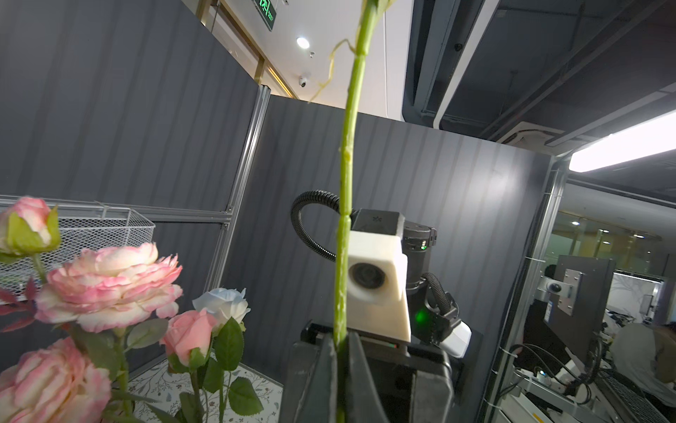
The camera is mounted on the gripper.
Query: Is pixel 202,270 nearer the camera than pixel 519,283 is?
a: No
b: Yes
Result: a: No
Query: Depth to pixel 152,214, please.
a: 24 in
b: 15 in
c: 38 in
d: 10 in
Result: a: 24 in
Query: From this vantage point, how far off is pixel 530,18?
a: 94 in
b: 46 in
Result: a: 94 in
